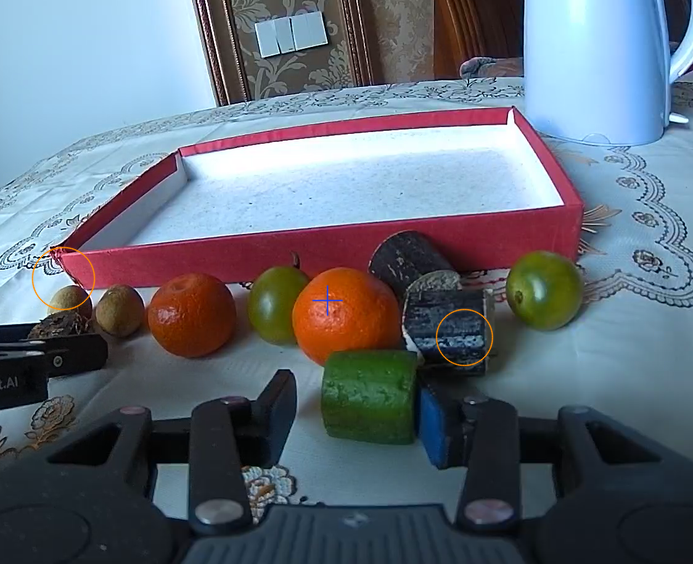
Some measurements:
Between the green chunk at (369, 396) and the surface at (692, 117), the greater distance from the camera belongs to the surface at (692, 117).
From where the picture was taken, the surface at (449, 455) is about 3.7 inches away.
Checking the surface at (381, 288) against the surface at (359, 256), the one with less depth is the surface at (381, 288).
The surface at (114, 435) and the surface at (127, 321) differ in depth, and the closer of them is the surface at (114, 435).
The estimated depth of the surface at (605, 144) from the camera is 13.9 inches.
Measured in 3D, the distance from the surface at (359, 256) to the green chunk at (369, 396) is 4.0 inches.
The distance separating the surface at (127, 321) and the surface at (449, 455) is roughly 7.7 inches.
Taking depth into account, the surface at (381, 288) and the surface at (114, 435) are 4.5 inches apart.
